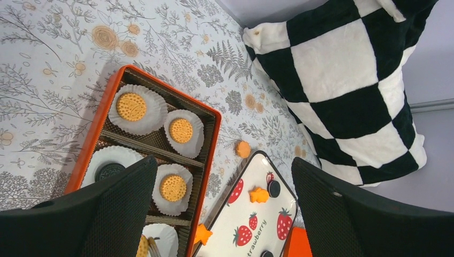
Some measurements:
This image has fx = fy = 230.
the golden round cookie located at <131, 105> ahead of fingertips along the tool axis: 7.5 inches.
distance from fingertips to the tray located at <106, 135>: 9.4 inches.
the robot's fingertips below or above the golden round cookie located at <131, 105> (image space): Below.
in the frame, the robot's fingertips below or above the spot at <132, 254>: Above.
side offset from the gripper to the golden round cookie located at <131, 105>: 6.2 inches to the left.
